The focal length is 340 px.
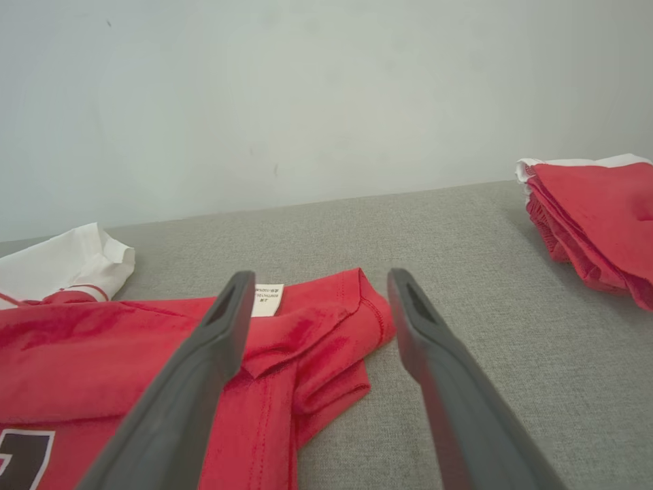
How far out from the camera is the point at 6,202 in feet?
2.043

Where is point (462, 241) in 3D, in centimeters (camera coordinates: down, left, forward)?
(-0.4, -12.1, 29.3)

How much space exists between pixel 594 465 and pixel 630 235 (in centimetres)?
15.2

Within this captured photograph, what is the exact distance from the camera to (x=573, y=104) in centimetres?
48.6

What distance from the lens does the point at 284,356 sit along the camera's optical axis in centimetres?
17.8

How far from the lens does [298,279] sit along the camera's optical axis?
27.5cm

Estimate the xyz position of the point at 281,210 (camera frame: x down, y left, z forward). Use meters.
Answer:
(-0.043, 0.056, 0.420)

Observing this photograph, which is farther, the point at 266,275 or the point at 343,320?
the point at 266,275

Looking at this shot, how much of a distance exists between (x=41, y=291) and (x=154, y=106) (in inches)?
13.78

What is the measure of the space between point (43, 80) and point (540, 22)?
72.7 centimetres

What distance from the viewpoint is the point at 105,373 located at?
0.186m

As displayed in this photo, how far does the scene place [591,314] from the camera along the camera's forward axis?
20.6 cm

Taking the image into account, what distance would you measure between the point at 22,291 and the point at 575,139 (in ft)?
2.350

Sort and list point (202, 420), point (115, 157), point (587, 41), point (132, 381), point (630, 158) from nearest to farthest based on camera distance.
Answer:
1. point (202, 420)
2. point (132, 381)
3. point (630, 158)
4. point (587, 41)
5. point (115, 157)

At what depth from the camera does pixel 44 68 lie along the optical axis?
20.00 inches

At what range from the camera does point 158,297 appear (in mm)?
279

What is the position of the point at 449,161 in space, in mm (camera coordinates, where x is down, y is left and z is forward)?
(-135, -197, 540)

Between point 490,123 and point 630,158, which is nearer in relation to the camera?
point 630,158

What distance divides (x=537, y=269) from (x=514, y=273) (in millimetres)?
18

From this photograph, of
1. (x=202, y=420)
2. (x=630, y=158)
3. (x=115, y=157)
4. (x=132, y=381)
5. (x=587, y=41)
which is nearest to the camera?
(x=202, y=420)

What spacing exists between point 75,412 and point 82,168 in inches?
21.42

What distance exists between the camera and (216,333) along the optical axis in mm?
82

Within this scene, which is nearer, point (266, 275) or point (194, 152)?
point (266, 275)
